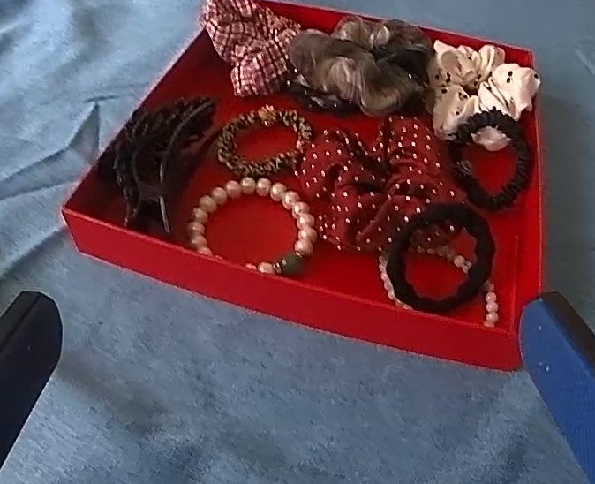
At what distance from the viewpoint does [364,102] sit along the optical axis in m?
0.303

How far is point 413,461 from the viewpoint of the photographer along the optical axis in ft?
0.722

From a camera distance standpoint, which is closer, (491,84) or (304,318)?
(304,318)

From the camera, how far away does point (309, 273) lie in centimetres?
27.9

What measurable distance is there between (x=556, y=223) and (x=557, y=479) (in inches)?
6.23

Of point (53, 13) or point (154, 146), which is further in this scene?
point (53, 13)

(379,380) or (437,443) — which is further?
(379,380)

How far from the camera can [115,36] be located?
1.357 ft

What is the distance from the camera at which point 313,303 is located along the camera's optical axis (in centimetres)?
24.5

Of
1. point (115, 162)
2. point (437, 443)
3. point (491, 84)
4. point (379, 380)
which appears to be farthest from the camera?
point (491, 84)

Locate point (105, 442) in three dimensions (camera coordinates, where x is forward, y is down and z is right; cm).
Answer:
(21.3, 9.0, -8.1)

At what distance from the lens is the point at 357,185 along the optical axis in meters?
0.281

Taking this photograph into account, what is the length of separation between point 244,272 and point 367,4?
0.312m

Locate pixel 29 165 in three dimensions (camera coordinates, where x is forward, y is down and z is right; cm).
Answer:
(31.8, -4.4, -17.3)

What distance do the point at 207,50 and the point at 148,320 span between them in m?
0.202

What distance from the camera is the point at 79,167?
319 millimetres

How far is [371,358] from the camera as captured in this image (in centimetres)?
25.3

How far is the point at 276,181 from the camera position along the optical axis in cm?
31.4

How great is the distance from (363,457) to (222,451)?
59 millimetres

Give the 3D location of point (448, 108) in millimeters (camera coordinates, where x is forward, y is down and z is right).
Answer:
(322, -81, 95)

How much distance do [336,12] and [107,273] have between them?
0.250 meters

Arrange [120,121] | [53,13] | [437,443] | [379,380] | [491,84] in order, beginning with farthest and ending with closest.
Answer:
[53,13]
[120,121]
[491,84]
[379,380]
[437,443]

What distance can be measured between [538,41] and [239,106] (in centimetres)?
27.8
